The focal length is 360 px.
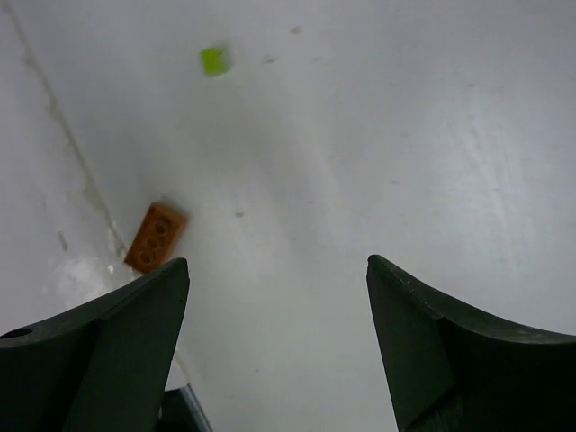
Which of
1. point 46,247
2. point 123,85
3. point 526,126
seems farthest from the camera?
point 46,247

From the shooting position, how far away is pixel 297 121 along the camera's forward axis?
0.266 metres

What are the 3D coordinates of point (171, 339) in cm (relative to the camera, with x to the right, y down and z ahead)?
(-4.3, 4.4, 12.8)

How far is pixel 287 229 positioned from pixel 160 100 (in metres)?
0.143

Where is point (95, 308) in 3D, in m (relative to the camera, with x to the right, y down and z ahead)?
(-0.050, 0.023, 0.092)

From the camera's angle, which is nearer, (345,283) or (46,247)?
(345,283)

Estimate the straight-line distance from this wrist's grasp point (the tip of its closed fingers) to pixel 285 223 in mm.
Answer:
139

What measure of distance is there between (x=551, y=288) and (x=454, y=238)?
0.081 metres

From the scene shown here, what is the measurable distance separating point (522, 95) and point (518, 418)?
24.5cm

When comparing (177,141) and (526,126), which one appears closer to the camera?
(526,126)

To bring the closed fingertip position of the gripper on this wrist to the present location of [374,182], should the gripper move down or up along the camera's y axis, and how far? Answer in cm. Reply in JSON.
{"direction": "up", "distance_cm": 4.6}

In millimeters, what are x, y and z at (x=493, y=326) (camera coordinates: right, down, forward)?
(43, 23, 75)

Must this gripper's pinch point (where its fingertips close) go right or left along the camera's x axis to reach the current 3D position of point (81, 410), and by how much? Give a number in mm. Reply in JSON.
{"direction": "left", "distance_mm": 38}

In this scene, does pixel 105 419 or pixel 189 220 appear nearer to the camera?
pixel 105 419

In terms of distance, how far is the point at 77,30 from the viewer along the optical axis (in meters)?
0.276

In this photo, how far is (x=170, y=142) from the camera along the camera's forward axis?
0.286 m

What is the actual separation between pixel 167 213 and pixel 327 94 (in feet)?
0.516

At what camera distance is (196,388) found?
0.345m

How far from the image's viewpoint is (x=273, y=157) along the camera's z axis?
27.5 cm

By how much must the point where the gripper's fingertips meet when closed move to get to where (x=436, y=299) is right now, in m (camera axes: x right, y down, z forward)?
(0.045, 0.003, -0.054)

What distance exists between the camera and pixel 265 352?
32.1cm

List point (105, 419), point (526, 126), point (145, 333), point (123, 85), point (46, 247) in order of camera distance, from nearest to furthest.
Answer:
point (105, 419) → point (145, 333) → point (526, 126) → point (123, 85) → point (46, 247)

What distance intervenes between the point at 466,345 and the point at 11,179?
0.384m

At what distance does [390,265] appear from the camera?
0.426 ft

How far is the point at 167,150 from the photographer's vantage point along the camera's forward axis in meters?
0.288

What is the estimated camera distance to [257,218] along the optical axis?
29.0cm

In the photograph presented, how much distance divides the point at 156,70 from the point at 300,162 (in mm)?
133
